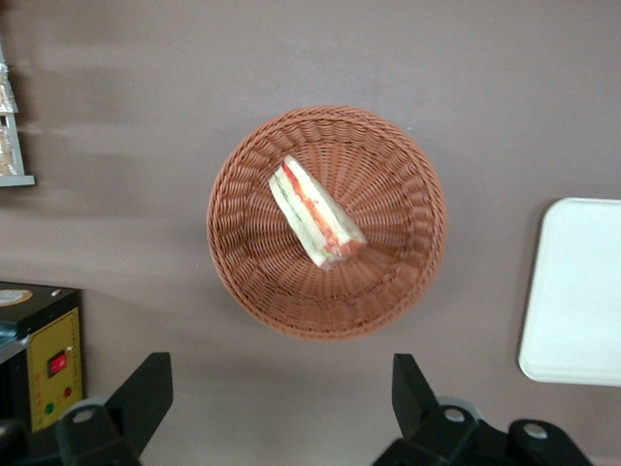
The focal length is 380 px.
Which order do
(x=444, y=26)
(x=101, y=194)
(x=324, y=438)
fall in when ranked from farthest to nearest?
(x=324, y=438) > (x=101, y=194) > (x=444, y=26)

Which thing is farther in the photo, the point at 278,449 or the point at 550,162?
the point at 278,449

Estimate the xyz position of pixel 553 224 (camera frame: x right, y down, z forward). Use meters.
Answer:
(0.323, -0.018, 0.502)

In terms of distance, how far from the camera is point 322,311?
514 millimetres

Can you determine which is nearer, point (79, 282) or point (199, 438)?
point (79, 282)

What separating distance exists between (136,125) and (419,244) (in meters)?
0.40

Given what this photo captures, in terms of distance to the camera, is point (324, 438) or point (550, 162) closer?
point (550, 162)

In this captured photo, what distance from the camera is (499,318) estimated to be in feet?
1.75

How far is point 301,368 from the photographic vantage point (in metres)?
0.56

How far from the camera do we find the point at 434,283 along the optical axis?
0.53m

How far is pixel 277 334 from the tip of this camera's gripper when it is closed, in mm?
399

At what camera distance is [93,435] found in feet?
0.32

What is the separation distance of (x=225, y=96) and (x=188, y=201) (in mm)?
148

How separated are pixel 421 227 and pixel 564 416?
0.38 m

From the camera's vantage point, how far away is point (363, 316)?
0.49 metres

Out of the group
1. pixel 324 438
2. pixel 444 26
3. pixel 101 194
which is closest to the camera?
pixel 444 26

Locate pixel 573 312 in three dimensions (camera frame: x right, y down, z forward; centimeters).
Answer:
(36.8, 10.4, 52.7)

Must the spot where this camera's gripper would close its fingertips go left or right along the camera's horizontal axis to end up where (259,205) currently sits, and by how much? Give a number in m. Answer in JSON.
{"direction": "left", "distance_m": 0.059}

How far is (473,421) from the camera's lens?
101 millimetres

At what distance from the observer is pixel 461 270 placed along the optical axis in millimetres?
522

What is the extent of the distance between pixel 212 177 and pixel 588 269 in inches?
20.89

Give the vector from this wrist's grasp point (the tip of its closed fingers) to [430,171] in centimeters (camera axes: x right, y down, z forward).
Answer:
(14.9, -13.0, 27.6)

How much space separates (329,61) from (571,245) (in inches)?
15.95

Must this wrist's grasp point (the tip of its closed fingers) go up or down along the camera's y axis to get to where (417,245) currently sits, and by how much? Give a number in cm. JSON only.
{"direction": "up", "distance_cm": 4.3}

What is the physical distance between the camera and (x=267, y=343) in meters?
0.55

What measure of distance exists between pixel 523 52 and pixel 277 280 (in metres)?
0.43

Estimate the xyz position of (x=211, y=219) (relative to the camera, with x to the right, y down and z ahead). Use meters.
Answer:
(-0.126, -0.022, 0.465)
